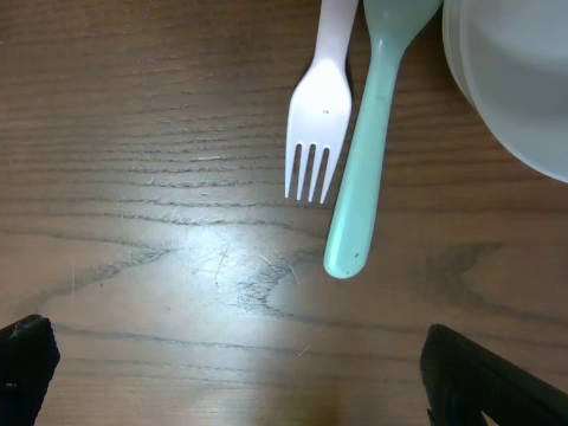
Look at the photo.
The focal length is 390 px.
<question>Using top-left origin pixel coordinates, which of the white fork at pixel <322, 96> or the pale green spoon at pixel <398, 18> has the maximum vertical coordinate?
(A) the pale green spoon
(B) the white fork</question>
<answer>B</answer>
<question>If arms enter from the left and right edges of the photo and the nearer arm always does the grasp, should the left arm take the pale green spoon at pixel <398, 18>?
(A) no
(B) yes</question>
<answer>A</answer>
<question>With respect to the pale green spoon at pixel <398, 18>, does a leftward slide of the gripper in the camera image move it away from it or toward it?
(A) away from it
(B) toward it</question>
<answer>A</answer>
